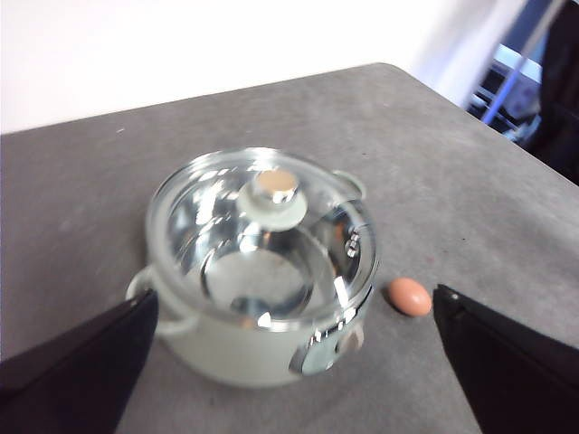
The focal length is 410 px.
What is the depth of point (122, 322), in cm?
9.0
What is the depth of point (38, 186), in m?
0.585
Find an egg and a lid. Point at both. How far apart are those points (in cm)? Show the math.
Egg: at (409, 296), depth ≈ 53.3 cm
Lid: at (300, 259), depth ≈ 54.2 cm
Gap in the image plane ≈ 14.8 cm
Depth gap = 54.2 - 53.3 = 0.9 cm
Distance = sqrt(gap in the image plane^2 + depth gap^2) = sqrt(14.8^2 + 0.9^2) = 14.8 cm
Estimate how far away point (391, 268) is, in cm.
60.0
